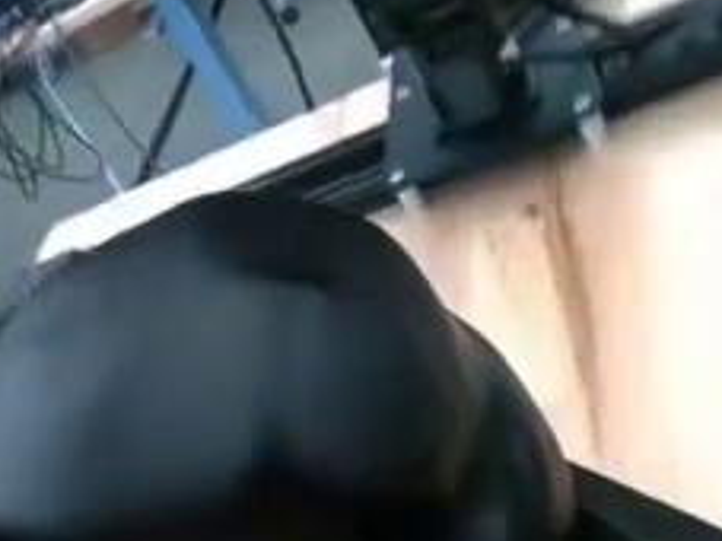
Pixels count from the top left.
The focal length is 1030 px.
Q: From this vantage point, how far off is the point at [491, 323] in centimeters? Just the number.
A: 52.3
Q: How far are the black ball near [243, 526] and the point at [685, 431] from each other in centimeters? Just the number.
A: 36.1
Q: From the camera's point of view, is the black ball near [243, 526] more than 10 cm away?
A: No.
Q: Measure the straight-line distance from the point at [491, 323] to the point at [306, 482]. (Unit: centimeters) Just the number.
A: 44.3
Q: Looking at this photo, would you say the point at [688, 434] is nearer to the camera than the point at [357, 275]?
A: No.
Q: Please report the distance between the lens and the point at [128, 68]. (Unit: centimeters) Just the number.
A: 392.1
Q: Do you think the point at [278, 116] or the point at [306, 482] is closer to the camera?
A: point at [306, 482]
